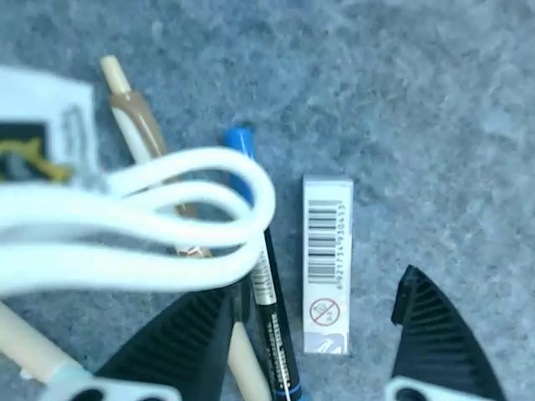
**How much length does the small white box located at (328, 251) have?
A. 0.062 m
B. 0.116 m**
A. 0.062 m

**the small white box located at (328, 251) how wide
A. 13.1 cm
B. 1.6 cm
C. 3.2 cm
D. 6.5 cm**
B. 1.6 cm

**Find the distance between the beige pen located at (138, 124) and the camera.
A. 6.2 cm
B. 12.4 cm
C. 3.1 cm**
B. 12.4 cm

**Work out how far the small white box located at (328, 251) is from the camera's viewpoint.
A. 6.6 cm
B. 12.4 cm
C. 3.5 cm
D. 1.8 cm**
B. 12.4 cm

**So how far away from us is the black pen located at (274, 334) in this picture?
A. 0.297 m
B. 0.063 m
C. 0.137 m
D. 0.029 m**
C. 0.137 m

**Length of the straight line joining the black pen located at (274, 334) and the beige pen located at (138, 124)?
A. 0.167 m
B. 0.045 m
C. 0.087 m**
C. 0.087 m

